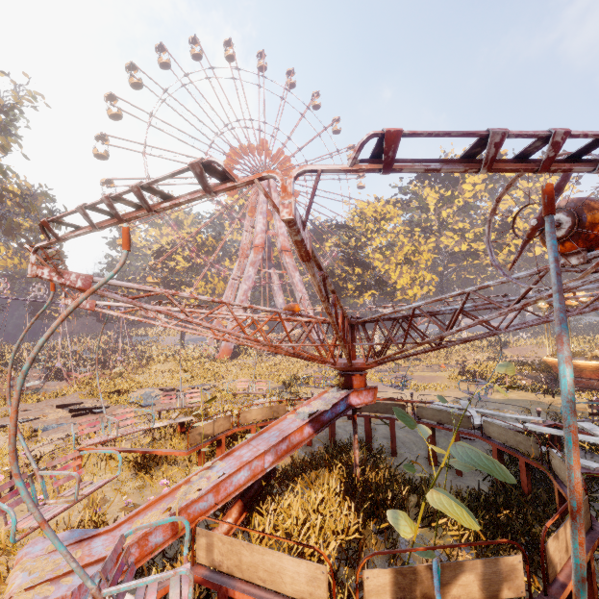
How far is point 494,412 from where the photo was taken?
8908 millimetres

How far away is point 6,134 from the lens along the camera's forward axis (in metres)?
32.2

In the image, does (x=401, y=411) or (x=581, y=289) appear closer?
(x=401, y=411)

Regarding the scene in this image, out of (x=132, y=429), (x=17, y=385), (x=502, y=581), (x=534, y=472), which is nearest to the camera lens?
(x=17, y=385)

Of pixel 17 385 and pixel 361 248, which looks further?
pixel 361 248

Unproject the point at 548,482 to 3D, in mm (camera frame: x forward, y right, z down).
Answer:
(6681, 5390, 3957)

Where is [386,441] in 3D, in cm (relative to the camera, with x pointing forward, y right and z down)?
(970, 275, 448)

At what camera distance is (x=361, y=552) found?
14.5 ft

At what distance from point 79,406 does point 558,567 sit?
60.6 feet

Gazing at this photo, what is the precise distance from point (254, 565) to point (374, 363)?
361cm

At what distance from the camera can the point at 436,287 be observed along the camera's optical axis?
67432mm

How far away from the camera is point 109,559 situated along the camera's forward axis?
2046 millimetres

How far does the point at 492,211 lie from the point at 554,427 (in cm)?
824

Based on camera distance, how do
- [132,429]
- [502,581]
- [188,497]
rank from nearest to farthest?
[502,581]
[188,497]
[132,429]

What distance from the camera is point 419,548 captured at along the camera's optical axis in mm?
2709

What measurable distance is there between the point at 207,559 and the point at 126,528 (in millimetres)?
1337

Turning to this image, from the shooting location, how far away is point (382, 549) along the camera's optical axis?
446cm

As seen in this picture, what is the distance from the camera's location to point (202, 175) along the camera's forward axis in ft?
5.45

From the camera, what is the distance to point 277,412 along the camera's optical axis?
8.94 metres

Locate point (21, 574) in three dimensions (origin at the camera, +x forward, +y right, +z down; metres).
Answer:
(3.14, -2.86, 2.83)

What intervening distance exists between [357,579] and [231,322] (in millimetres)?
7114

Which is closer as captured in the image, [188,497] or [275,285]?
[188,497]

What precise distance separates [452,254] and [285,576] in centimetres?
4850
